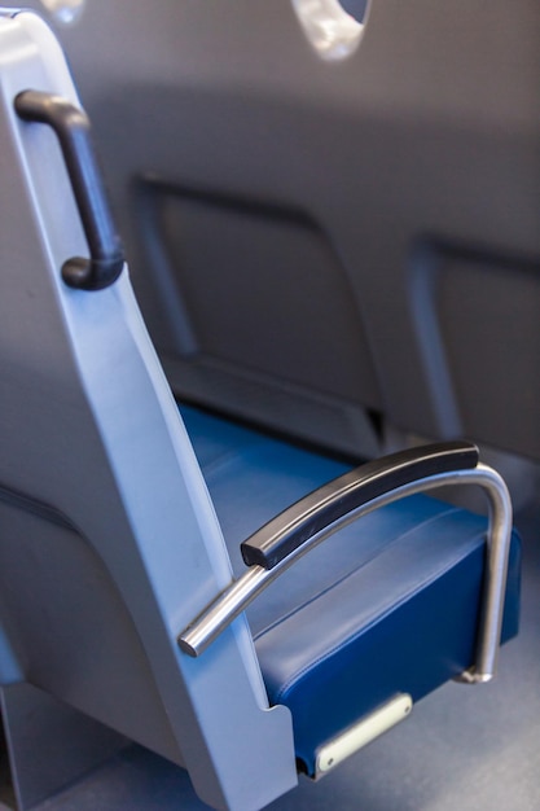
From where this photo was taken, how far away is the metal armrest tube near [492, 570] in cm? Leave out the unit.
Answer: 240
